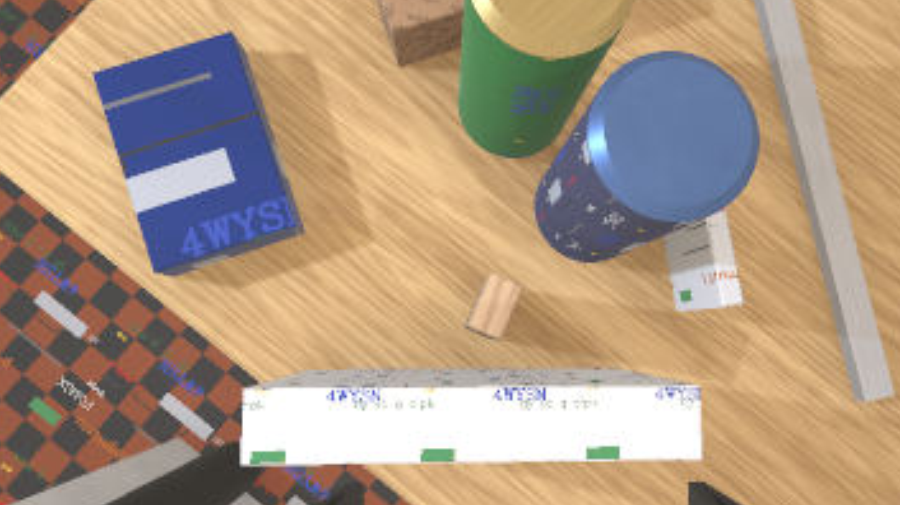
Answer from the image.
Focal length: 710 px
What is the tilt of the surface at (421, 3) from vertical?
90 degrees
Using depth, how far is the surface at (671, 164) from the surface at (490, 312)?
9.3 cm
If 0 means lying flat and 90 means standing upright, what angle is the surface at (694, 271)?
90 degrees
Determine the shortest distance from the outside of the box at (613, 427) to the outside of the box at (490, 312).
1.4 cm
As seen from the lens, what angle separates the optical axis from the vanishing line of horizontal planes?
84 degrees
